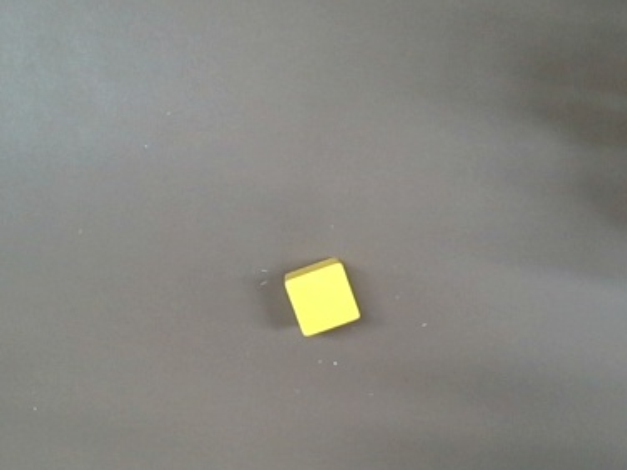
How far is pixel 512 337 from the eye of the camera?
0.583 m

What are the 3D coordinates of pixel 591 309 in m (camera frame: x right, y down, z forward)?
(0.248, 0.067, 0.584)

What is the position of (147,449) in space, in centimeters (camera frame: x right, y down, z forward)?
(-15.3, 19.8, 58.0)

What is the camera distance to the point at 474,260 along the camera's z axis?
0.578 m

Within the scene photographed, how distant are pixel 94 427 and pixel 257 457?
0.503 feet

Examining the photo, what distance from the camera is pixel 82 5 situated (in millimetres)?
553

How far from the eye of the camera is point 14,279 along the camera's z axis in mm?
566

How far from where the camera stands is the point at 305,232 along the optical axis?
57.2 centimetres

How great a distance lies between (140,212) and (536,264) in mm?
353

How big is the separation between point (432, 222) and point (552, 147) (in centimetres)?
12.2

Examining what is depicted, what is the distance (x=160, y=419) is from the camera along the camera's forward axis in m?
0.579

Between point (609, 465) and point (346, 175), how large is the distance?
1.185 feet

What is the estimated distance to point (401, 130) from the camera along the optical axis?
22.39 inches

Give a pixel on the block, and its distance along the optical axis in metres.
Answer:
(321, 299), 0.526 metres

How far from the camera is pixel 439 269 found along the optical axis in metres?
0.577
